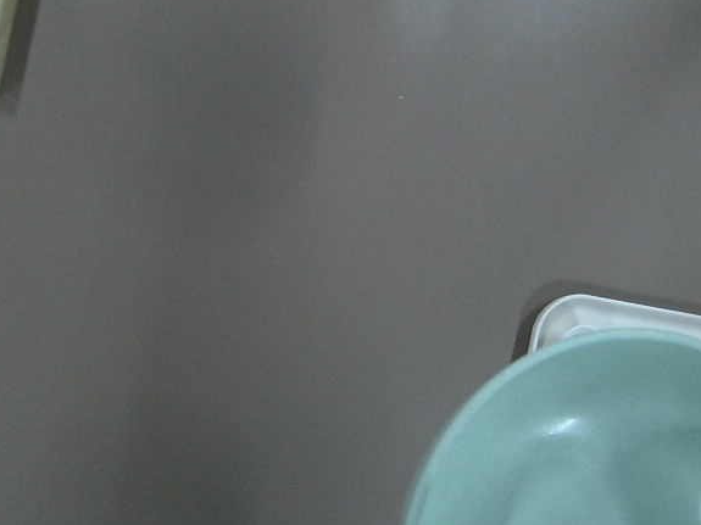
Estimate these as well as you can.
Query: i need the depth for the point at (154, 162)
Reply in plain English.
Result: The point at (154, 162) appears at a camera distance of 38 cm.
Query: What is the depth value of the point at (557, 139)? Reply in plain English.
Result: The camera is separated from the point at (557, 139) by 42 cm.
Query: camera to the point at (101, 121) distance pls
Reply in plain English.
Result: The image puts the point at (101, 121) at a depth of 37 cm.
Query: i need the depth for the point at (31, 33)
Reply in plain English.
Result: The z-distance from the camera to the point at (31, 33) is 36 cm.
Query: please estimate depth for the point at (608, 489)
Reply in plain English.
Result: The estimated depth of the point at (608, 489) from the camera is 20 cm.
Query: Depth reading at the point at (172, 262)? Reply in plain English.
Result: From the viewpoint of this photo, the point at (172, 262) is 38 cm away.
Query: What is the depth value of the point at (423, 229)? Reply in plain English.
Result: The range from the camera to the point at (423, 229) is 41 cm.
